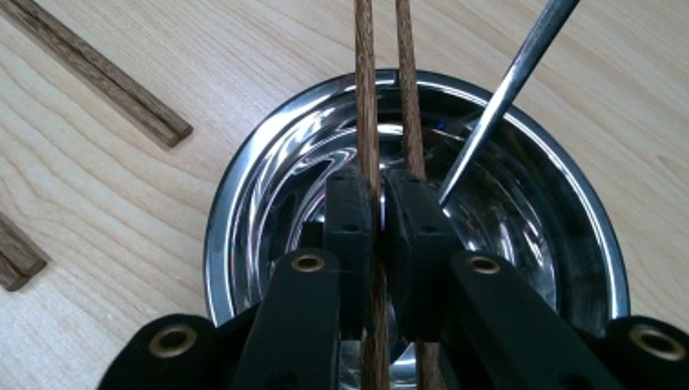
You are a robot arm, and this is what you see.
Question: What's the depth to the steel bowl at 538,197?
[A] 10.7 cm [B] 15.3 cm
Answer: B

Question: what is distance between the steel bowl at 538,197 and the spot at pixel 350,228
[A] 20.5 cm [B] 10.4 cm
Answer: B

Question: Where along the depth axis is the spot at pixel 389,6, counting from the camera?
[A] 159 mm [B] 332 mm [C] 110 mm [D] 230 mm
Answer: D

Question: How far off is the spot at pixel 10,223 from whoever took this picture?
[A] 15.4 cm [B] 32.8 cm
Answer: A

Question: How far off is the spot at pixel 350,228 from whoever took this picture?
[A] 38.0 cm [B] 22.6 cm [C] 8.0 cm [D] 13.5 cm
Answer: C

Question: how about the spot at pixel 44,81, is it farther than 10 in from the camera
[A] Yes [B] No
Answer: B

